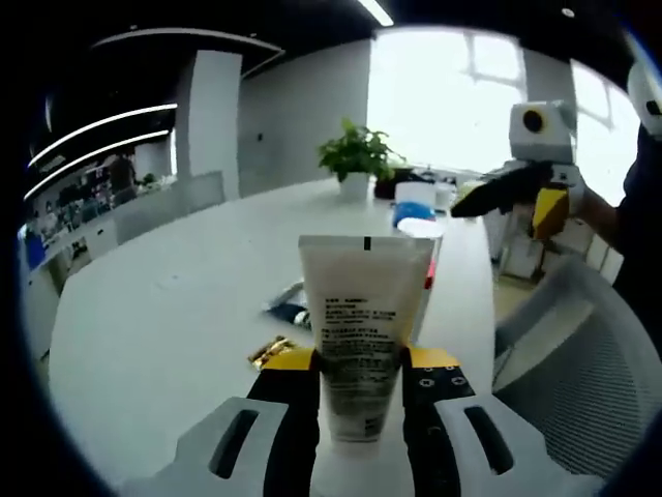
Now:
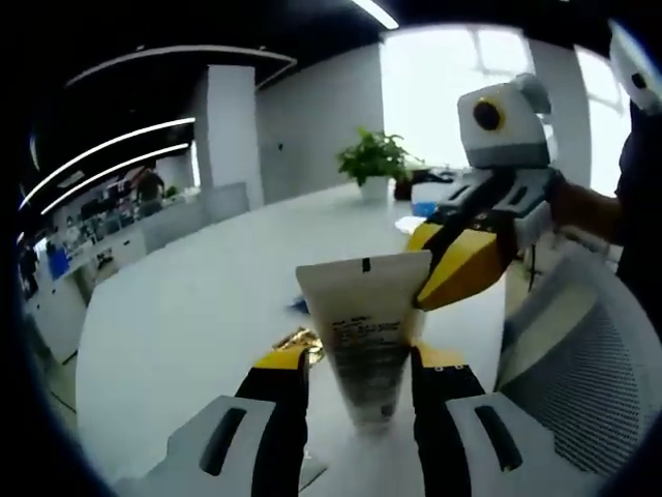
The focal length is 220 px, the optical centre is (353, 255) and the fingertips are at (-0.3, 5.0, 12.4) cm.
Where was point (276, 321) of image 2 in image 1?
[252, 328]
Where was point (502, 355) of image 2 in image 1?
[493, 361]
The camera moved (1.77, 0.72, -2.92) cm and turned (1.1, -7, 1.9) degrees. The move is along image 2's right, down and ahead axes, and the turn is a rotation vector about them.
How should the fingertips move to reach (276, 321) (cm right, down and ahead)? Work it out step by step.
Same point in image 1: (252, 328)
Lens distortion: too large to triangulate
Depth by eye ~ 32.5 cm
Right of the camera ~ -12.2 cm
Down from the camera ~ 10.6 cm
Offset = (right, down, depth) - fingertips = (-12.2, 10.6, 32.5) - (-0.3, 5.0, 12.4) = (-11.9, 5.6, 20.1) cm
Between the fingers? no
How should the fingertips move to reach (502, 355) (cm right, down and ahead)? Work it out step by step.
Same point in image 1: (493, 361)
Lens distortion: large, but it mostly cancels out here
Without the rotation = (493, 361) rotated by (-1.1, 7, -1.9) degrees = (540, 371)
Parallax in x = 540 - 502 = 38 px
Pixels from centre = 540 - 353 = 187 px
Depth = (focal length * move right - pixels from centre * move ahead) / parallax = (220 * 1.77 - 187 * (-2.92)) / 38 = (389.4 - (-546.04)) / 38 = 935.44 / 38 = 24.6 cm
Right of the camera ~ 22.2 cm
Down from the camera ~ 14.9 cm
Offset = (right, down, depth) - fingertips = (22.2, 14.9, 24.6) - (-0.3, 5.0, 12.4) = (22.5, 9.9, 12.2) cm
Between the fingers? no
